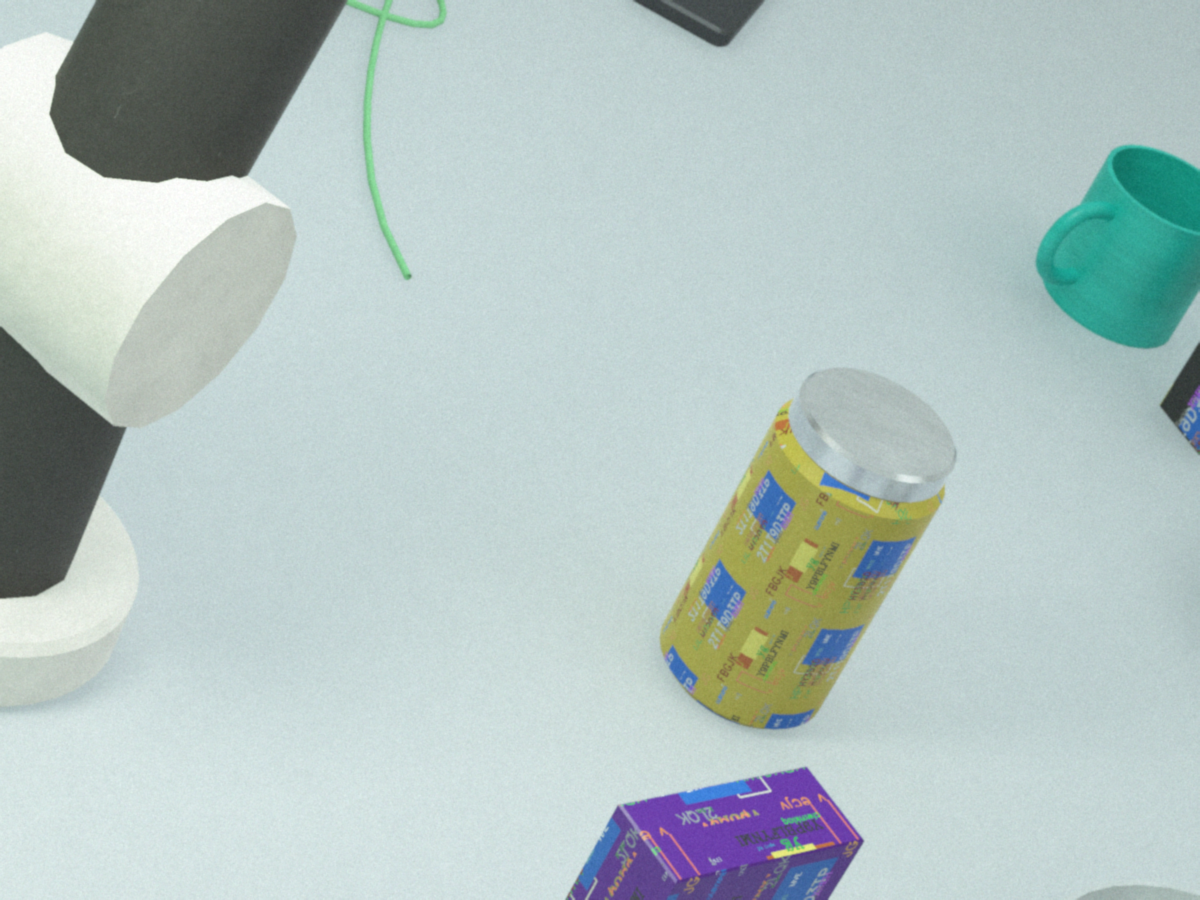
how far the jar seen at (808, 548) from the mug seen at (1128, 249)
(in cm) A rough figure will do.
about 50 cm
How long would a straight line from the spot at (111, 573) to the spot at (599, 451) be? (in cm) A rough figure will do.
about 33 cm
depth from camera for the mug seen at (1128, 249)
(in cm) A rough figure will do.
about 189 cm
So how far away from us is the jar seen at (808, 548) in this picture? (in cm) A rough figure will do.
about 145 cm
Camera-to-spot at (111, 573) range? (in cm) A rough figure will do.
about 137 cm
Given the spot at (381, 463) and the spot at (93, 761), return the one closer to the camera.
the spot at (93, 761)
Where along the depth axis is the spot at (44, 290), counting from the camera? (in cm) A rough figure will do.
about 123 cm
